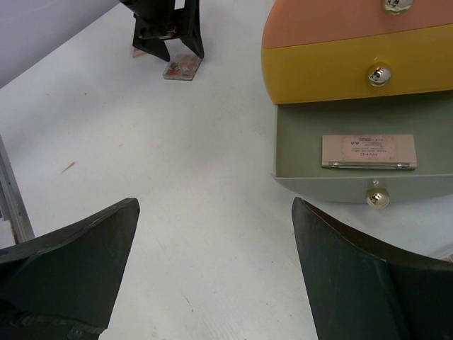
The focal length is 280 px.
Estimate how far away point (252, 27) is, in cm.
56.4
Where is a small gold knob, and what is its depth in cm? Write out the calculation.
Location: (378, 197)
Opposite edges: (377, 188), (377, 208)
Size in pixels = 208 − 188 = 20 px
Actual size ≈ 2.1 cm
Distance = focal length × actual size / size in pixels = 280 × 2.1 / 20 = 29.4 cm
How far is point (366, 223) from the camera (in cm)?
33.6
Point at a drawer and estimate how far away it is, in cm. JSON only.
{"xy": [324, 71], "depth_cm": 28.2}
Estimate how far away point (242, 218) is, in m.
0.38
